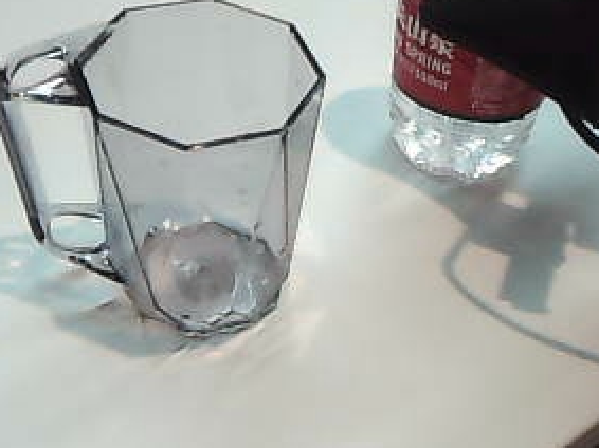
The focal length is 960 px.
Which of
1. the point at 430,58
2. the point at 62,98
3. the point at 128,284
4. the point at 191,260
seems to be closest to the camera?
the point at 62,98

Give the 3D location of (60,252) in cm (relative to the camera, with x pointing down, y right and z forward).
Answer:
(1.1, -9.1, 36.8)

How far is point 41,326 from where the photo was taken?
36.6 cm

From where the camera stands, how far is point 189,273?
34.2 cm

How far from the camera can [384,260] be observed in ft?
1.312

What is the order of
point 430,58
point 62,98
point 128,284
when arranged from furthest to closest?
point 430,58 → point 128,284 → point 62,98

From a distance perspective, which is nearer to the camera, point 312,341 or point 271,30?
point 271,30

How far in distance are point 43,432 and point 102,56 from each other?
13.0 cm

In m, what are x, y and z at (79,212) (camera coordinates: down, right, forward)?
(-0.004, -0.087, 0.382)

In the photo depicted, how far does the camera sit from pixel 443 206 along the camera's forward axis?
0.427 m

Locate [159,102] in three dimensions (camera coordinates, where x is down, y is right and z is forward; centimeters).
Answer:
(-4.4, -5.1, 35.2)

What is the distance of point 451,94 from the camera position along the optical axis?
0.403m

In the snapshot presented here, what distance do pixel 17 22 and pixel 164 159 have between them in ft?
0.813

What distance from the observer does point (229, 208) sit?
0.316 meters

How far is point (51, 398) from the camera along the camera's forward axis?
0.344 metres

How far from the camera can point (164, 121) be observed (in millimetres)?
358

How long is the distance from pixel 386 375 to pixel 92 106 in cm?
14.6

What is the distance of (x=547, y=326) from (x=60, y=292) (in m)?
0.193

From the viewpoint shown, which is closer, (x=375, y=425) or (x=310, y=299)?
(x=375, y=425)

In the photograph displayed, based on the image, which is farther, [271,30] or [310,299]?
[310,299]

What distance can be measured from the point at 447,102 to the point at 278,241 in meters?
0.109

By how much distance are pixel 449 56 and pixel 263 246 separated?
0.117 m

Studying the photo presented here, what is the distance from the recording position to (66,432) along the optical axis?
33.4 cm
